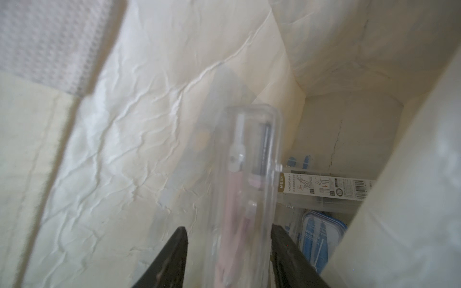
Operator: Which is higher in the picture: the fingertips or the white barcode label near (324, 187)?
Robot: the white barcode label near (324, 187)
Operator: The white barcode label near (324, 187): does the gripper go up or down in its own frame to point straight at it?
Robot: down
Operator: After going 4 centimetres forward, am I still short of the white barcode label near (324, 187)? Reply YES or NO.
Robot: YES
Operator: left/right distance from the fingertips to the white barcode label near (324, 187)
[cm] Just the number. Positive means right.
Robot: 12
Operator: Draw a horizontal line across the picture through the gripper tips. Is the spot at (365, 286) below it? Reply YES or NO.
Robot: YES
